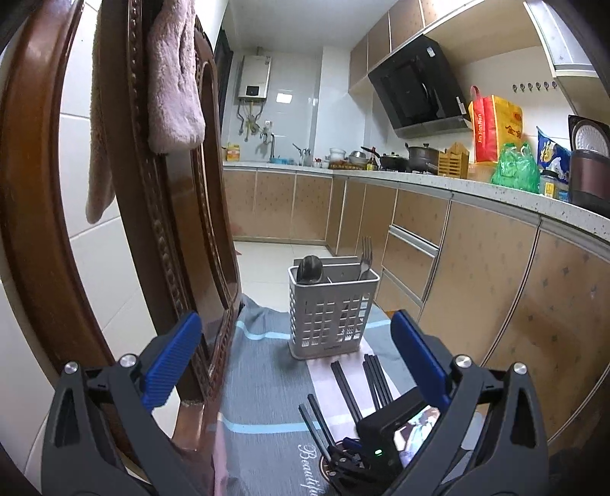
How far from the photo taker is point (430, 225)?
2.795 ft

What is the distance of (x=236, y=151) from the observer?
248.2 centimetres

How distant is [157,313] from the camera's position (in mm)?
171

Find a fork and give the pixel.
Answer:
[366, 253]

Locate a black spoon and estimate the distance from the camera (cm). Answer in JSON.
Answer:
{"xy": [309, 268], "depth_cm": 34.1}

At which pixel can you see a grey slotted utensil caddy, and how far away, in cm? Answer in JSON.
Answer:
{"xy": [332, 313], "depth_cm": 36.5}

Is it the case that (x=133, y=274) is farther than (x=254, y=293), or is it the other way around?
(x=254, y=293)

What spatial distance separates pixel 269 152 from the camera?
2.550 meters

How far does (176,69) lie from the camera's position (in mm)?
145

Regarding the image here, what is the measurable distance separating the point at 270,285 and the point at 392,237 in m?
0.833

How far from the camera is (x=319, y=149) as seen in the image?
2.309 meters

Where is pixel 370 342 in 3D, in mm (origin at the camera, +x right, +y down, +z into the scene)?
(150, 193, 424)

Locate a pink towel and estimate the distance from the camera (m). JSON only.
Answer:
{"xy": [173, 87], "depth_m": 0.144}

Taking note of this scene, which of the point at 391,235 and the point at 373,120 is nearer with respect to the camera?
the point at 391,235

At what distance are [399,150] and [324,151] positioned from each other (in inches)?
31.19

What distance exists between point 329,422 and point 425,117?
182.7 cm

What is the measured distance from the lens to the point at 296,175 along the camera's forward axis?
2.194m

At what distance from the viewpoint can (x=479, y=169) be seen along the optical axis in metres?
0.749

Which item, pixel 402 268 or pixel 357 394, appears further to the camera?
pixel 402 268

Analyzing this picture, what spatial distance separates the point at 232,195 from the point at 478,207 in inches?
80.44

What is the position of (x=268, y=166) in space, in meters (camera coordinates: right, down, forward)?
(-0.259, -0.756, 2.137)
